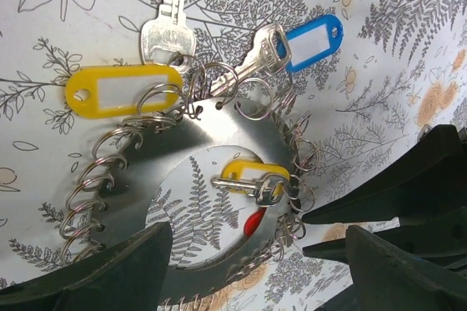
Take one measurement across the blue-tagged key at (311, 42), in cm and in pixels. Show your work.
True size ≈ 2.5 cm
Endpoints: (303, 24), (320, 60)
Size in the image = √((320 − 303)² + (60 − 24)²) = 40 px
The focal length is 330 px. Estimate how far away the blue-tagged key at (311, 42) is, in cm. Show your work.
Depth = focal length × true size / size in the image = 330 × 2.5 / 40 = 20.6 cm
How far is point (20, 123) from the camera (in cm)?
12.1
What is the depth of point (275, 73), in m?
0.19
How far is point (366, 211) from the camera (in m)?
0.23
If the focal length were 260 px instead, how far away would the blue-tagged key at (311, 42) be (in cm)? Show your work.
Depth = focal length × true size / size in the image = 260 × 2.5 / 40 = 16.2 cm
